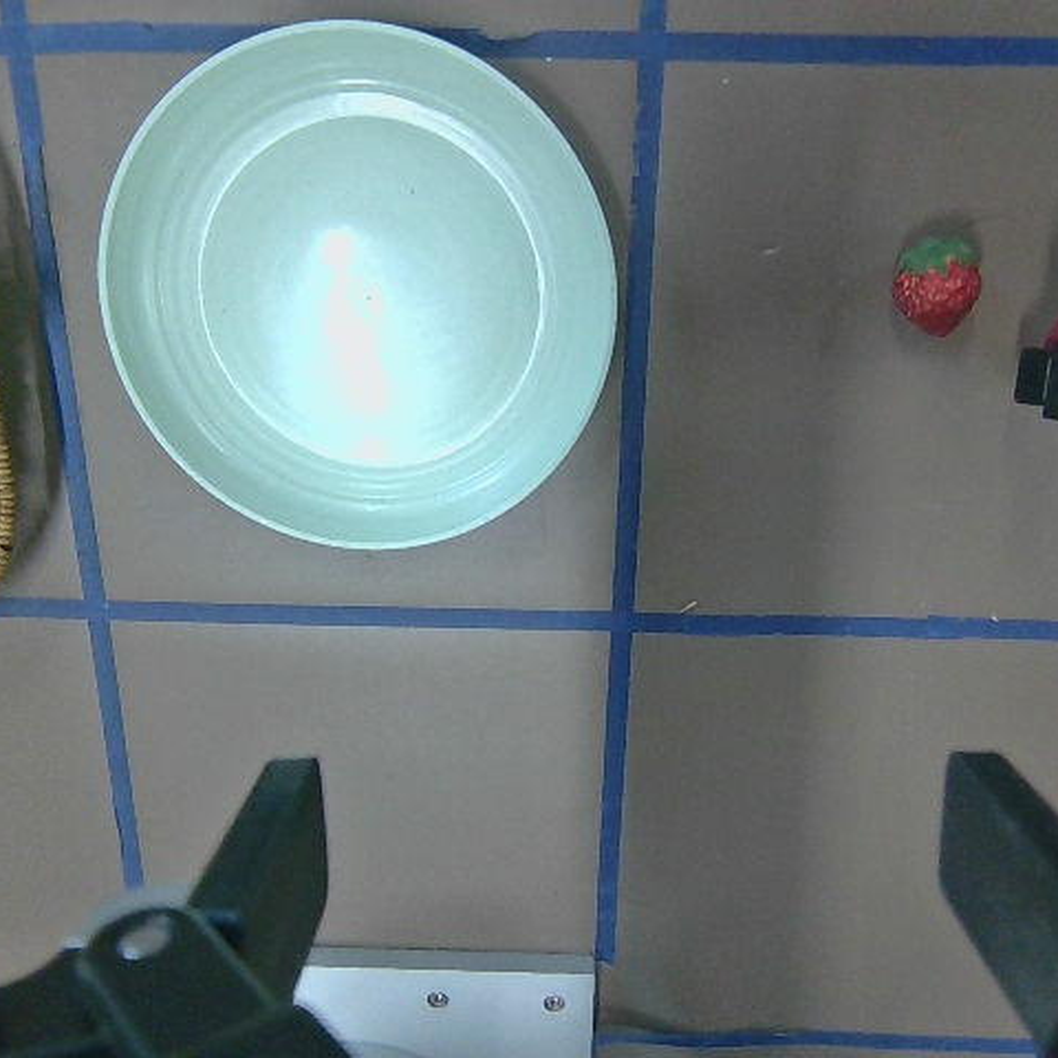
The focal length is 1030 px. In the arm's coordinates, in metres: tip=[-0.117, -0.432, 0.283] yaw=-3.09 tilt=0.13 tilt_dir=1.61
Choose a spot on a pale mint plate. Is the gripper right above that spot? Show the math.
Pale mint plate: pixel (360, 292)
Spot straight below the gripper: (600, 405)
Offset right in the image ≈ -0.095 m
Offset up in the image ≈ 0.044 m
Image right, in the arm's axes = (cos(yaw), sin(yaw)) = (cos(-3.09), sin(-3.09)) = (-0.999, -0.052)
Image up, in the arm's axes = (-sin(yaw), cos(yaw)) = (0.052, -0.999)
Move = offset right * image right + offset up * image up = -0.095 * (-0.999, -0.052) + 0.044 * (0.052, -0.999) = (0.097, -0.039) m
Target = tip + move = (-0.117, -0.432) + (0.097, -0.039) = (-0.020, -0.471) m
Length of the move = sqrt(0.097^2 + (-0.039)^2) = 0.105 m
Lined up (within 0.02 m)? 0.105 >= 0.02, so no
